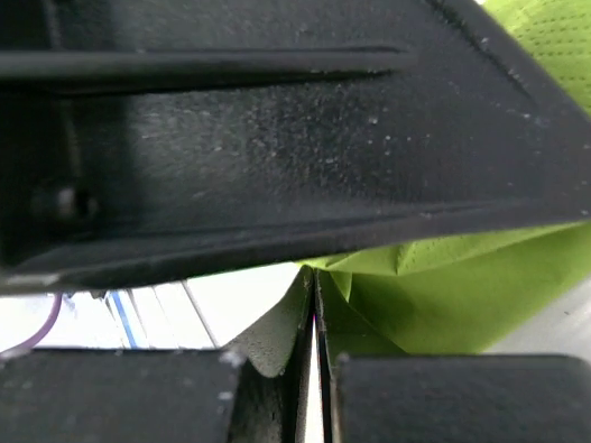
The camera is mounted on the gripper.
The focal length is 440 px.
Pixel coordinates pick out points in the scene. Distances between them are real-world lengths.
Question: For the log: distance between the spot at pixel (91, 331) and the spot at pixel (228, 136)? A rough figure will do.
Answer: about 15 inches

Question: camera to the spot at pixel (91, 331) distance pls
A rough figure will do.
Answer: about 15 inches

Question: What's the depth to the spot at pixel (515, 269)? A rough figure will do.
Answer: about 5 inches

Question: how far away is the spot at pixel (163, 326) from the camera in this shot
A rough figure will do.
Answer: about 11 inches

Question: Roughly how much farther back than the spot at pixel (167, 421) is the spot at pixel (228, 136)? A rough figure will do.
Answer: about 1 inch

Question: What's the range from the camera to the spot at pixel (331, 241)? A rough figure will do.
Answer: about 2 inches

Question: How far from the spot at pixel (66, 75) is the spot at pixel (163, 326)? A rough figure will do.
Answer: about 10 inches

